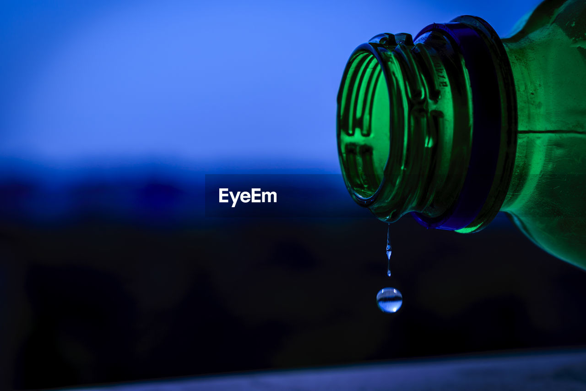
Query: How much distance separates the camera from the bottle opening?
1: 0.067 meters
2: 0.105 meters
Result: 2: 0.105 meters
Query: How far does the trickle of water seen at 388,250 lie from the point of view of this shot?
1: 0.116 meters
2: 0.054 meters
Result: 1: 0.116 meters
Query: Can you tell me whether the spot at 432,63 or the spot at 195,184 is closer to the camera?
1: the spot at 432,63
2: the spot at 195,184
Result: 1: the spot at 432,63
